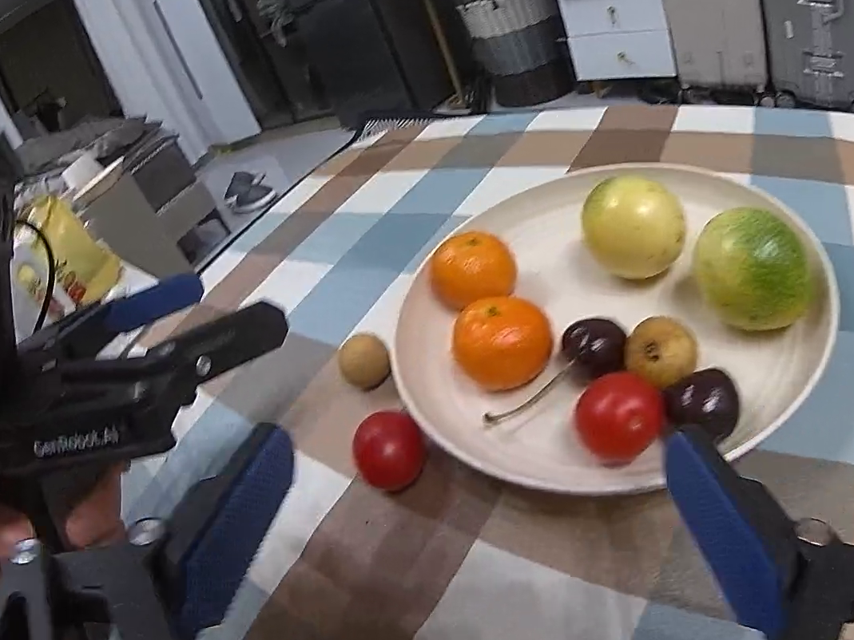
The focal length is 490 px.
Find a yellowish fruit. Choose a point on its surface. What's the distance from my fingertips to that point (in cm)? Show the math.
Where the fingertips would meet: pixel (482, 432), depth ~ 12.9 cm
Yellowish fruit: pixel (364, 357), depth ~ 24.6 cm
Forward = object depth - fingertip depth = 24.6 - 12.9 = 11.7 cm
Right of the fingertips ~ -6.0 cm
Down from the fingertips ~ -0.6 cm
Distance = sqrt(forward**2 + right**2 + down**2) = sqrt(11.7**2 + (-6.0)**2 + (-0.6)**2) = 13.2 cm
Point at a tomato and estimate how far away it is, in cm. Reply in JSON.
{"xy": [391, 451], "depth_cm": 18.9}
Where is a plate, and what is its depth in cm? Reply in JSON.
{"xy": [533, 451], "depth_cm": 19.2}
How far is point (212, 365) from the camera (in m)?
0.148
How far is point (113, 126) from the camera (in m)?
1.394
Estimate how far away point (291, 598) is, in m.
0.170
